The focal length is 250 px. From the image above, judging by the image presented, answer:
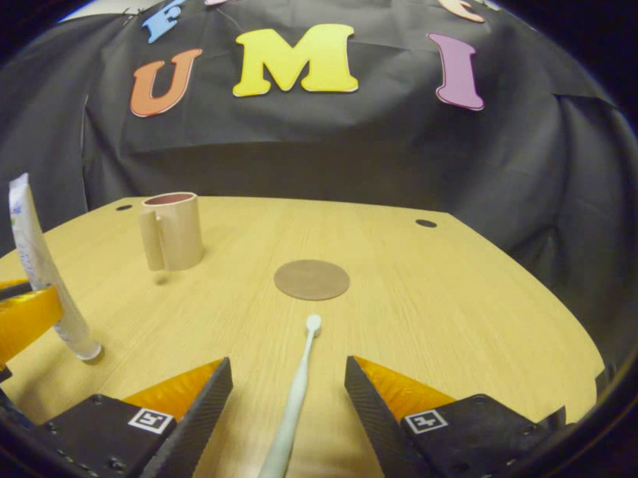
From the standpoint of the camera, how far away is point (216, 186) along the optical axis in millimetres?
714

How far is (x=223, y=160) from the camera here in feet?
2.20

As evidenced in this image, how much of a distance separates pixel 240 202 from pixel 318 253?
1.203 feet

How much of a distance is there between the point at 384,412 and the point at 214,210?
0.60 meters

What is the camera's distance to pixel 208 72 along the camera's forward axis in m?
0.55

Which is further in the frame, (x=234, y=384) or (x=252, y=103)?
(x=252, y=103)

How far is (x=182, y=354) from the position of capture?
0.17 meters

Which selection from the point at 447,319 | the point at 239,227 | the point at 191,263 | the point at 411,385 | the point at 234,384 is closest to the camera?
the point at 411,385

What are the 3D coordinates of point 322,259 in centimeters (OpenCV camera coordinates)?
(0.5, 3.5, 37.5)

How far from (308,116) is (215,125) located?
28.3 cm

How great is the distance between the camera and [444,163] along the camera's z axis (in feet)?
1.96

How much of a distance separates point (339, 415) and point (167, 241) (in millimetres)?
297

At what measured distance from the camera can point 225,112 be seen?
60.5 cm

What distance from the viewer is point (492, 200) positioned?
605 mm

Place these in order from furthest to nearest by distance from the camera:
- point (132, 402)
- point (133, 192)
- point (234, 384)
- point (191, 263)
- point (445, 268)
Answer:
point (133, 192)
point (445, 268)
point (191, 263)
point (234, 384)
point (132, 402)

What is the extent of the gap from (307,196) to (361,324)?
534 mm

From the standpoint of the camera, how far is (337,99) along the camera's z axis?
22.05 inches

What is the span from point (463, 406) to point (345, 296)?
22.3 cm

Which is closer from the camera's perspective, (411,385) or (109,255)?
(411,385)

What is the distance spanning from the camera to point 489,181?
583 millimetres

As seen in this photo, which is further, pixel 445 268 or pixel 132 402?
pixel 445 268

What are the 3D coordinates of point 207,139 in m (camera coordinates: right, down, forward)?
(-0.328, -0.351, 0.642)

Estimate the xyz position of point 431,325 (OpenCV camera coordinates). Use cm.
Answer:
(12.8, 10.6, 23.8)
